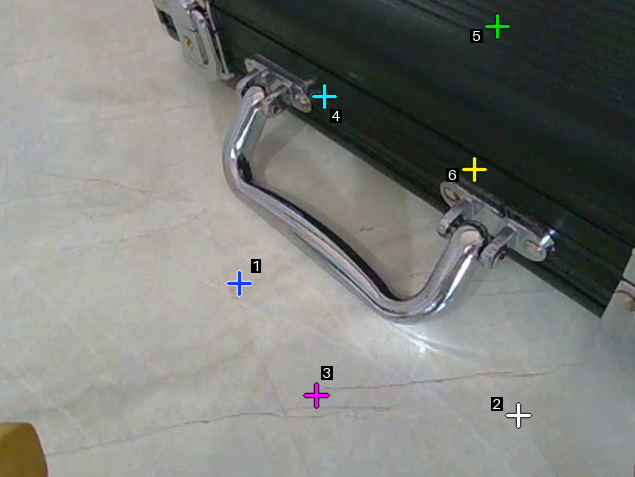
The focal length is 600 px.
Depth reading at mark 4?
about 7.8 inches
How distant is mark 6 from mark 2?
about 2.6 inches
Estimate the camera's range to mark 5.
about 6.1 inches
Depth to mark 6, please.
about 6.3 inches
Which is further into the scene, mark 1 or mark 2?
mark 1
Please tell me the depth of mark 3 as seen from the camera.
about 6.7 inches
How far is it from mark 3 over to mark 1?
about 1.9 inches
